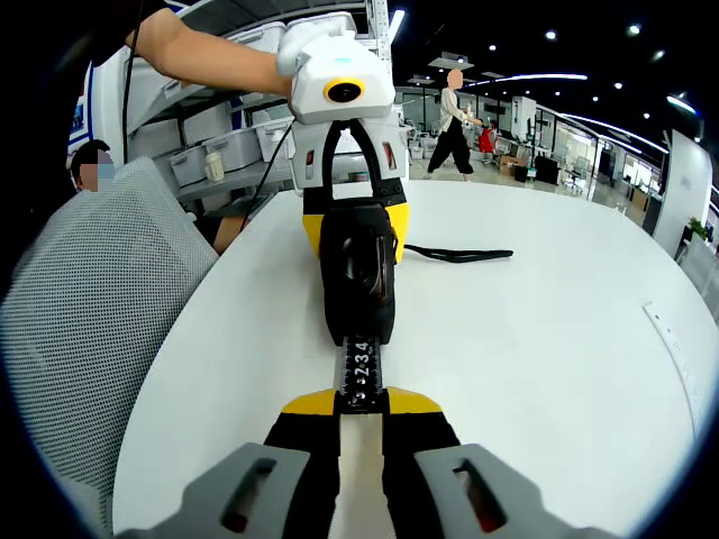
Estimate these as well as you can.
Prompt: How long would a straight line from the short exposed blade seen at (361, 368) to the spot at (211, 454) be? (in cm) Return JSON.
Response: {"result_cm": 11.7}

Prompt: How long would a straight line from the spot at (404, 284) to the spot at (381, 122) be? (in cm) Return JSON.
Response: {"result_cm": 14.6}

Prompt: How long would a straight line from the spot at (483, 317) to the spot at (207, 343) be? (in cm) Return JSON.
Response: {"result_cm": 23.7}

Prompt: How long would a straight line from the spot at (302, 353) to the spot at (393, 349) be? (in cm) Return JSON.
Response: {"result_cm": 6.6}

